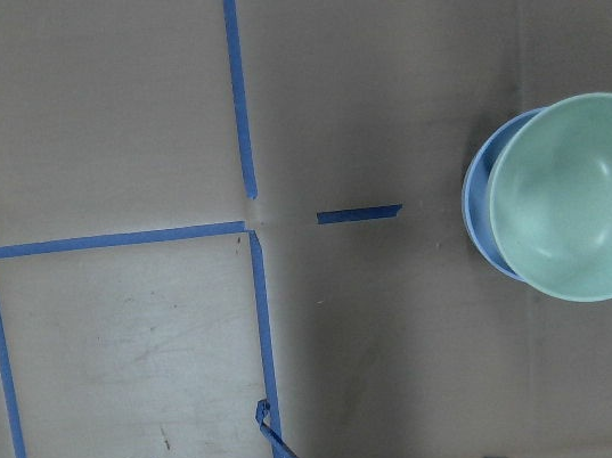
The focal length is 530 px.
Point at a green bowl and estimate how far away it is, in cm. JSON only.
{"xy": [565, 181], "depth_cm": 43.1}
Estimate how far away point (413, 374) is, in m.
0.475
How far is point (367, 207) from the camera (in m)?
0.454
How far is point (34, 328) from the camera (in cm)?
47.0
